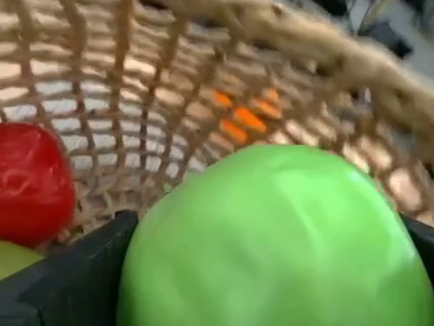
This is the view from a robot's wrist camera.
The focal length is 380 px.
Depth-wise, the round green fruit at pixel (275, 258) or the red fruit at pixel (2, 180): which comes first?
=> round green fruit
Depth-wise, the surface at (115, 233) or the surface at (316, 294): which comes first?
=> surface at (316, 294)
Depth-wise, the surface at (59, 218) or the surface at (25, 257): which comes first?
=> surface at (25, 257)
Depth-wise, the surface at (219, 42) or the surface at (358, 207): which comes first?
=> surface at (358, 207)
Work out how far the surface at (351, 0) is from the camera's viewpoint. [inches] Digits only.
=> 10.4
